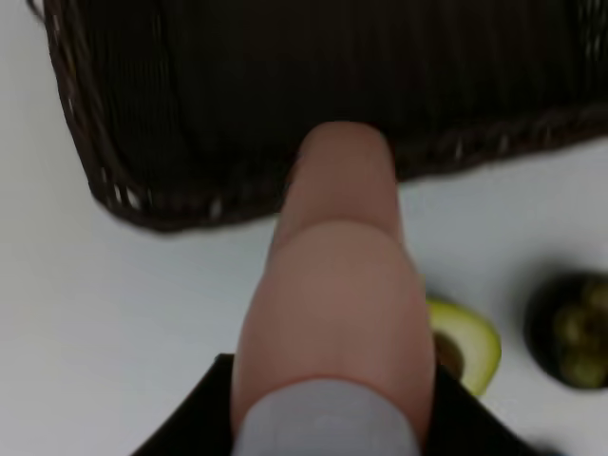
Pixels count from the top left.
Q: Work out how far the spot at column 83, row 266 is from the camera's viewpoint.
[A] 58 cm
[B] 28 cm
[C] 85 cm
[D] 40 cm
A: B
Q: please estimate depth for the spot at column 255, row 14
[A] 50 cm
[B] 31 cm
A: B
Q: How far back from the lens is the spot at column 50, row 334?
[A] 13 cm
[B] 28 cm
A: B
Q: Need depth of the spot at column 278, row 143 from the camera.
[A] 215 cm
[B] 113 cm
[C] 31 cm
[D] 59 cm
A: C
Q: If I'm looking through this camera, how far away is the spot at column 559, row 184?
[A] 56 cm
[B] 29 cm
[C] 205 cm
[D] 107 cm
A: B
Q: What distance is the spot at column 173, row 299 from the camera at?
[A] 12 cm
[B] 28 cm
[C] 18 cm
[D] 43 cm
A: B
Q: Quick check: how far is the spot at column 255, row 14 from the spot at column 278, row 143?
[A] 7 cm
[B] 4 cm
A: A
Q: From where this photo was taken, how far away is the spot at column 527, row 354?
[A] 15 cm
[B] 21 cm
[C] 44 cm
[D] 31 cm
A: D
